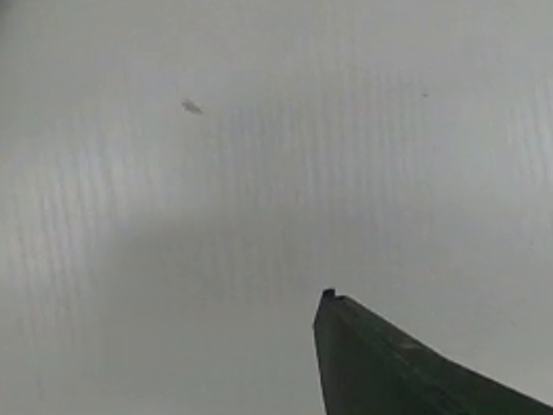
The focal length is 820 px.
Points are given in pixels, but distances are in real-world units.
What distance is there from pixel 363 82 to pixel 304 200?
46 mm

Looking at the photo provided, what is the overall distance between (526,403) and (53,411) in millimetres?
229

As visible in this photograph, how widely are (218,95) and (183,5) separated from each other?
0.114ft

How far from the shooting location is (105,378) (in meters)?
0.293

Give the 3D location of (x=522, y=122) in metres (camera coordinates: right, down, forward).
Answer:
(0.084, -0.029, 0.303)

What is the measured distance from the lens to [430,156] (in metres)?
0.301

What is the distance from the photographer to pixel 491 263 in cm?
30.3

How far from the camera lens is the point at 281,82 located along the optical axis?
296 millimetres

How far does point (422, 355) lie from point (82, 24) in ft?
0.701

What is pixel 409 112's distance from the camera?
30.0 cm

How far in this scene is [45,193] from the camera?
290mm

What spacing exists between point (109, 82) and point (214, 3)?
47 mm

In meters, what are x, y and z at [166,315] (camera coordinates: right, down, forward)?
(-0.040, 0.039, 0.295)

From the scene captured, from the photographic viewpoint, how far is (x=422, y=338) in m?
0.302

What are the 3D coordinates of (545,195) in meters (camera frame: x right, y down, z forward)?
(0.092, -0.004, 0.304)

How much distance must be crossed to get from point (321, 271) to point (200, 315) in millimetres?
46

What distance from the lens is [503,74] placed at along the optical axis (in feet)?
0.991

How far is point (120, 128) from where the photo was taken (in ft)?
0.957
